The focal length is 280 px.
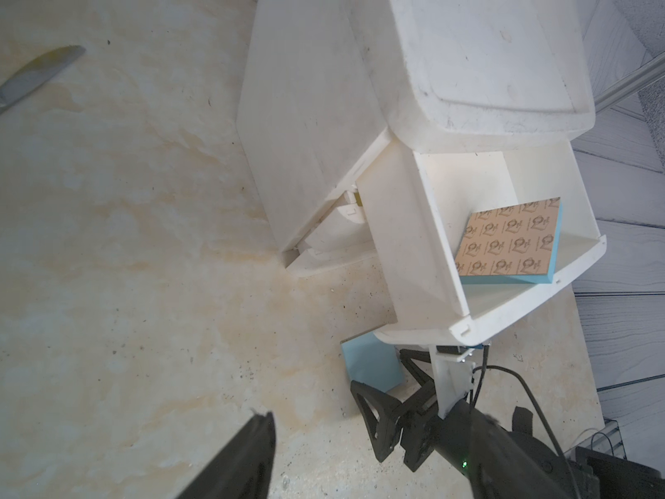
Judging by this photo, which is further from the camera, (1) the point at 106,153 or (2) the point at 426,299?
(1) the point at 106,153

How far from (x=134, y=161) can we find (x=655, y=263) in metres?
0.95

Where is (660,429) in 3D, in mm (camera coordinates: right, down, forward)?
(715, 366, 513)

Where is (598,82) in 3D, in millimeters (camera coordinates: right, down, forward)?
(629, -369, 614)

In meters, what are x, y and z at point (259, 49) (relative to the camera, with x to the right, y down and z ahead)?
(-0.064, -0.169, 0.271)

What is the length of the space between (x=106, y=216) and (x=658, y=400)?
1008 mm

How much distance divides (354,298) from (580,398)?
587 mm

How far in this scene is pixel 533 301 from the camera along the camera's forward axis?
0.590ft

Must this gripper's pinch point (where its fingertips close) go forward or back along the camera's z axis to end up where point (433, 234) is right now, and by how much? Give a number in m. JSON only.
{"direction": "forward", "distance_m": 0.068}

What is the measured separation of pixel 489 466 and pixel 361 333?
0.985ft

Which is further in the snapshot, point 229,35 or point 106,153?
point 229,35

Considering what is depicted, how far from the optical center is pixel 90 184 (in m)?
0.29

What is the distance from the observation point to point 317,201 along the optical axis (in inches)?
9.20

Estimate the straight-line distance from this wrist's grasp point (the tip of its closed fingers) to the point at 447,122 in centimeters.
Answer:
13.7

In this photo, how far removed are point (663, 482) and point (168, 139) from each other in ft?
1.68

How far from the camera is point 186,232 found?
12.35 inches

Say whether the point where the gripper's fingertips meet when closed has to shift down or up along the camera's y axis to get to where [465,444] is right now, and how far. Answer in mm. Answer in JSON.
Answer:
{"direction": "down", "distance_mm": 107}

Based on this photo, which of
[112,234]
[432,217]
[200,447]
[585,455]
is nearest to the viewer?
[432,217]

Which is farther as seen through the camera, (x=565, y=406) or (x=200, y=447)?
(x=565, y=406)

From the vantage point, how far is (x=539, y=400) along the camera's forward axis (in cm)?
48.0

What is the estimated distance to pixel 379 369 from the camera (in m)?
0.36

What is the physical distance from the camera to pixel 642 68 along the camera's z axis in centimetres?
56.9

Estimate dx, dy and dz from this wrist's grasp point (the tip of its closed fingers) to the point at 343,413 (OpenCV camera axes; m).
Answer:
(0.005, 0.130, 0.236)

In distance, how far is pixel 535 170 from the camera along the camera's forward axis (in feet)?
0.99

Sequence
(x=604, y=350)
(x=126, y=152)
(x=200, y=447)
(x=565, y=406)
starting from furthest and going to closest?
(x=604, y=350), (x=565, y=406), (x=126, y=152), (x=200, y=447)

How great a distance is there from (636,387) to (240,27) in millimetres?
1013

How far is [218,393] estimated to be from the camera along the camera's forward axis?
0.931 feet
